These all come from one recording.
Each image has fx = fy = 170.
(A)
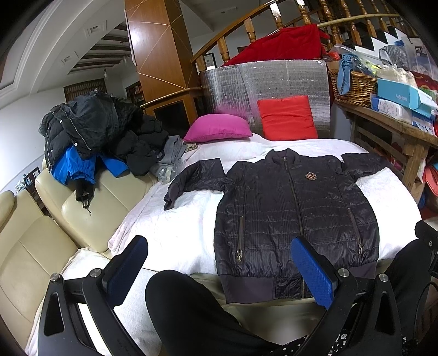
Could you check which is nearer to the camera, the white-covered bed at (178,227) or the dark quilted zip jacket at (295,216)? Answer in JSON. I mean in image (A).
{"answer": "dark quilted zip jacket"}
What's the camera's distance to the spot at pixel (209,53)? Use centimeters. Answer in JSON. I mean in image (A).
{"answer_cm": 349.2}
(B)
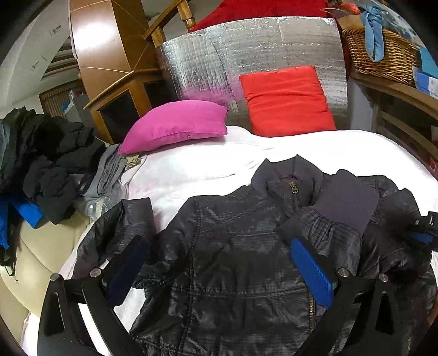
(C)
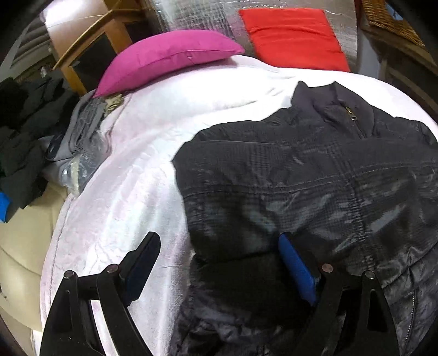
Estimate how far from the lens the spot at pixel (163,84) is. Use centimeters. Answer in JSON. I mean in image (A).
{"answer_cm": 103.1}
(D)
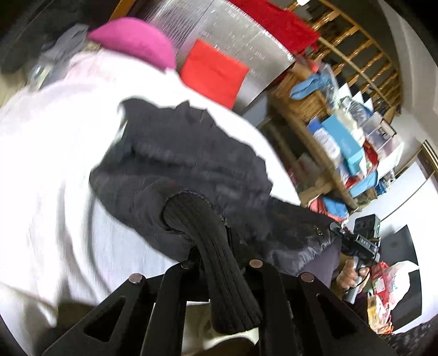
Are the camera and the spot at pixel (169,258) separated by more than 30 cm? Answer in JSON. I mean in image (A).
{"answer": true}
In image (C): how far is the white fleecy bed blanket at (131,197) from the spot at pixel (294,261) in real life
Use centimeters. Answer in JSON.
{"answer_cm": 23.4}
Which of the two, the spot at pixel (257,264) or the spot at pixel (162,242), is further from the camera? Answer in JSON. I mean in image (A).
{"answer": "spot at pixel (162,242)"}
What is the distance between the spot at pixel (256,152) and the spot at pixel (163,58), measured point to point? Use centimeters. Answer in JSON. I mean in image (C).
{"answer_cm": 33.2}
